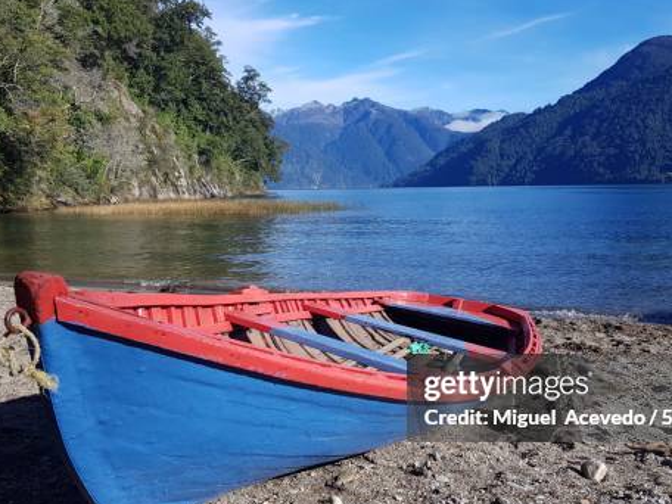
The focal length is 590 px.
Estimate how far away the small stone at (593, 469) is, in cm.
534.4
